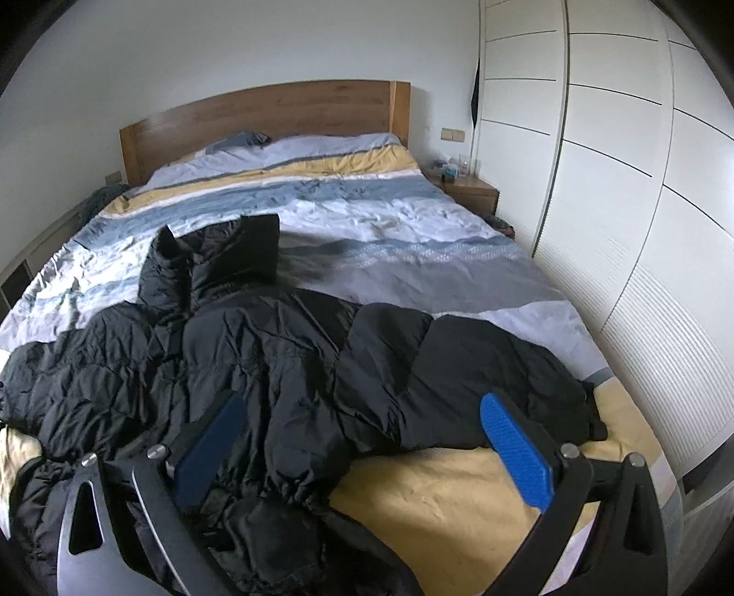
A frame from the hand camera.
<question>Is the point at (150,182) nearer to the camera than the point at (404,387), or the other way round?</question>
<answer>The closer one is the point at (404,387).</answer>
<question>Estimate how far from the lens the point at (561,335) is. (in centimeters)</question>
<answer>Looks like 40.1 centimeters.</answer>
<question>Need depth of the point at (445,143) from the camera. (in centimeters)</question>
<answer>About 157.3 centimeters.</answer>
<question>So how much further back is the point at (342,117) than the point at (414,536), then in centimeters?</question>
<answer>My estimate is 115.0 centimeters.</answer>
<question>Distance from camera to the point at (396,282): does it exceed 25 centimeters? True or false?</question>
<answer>True.</answer>
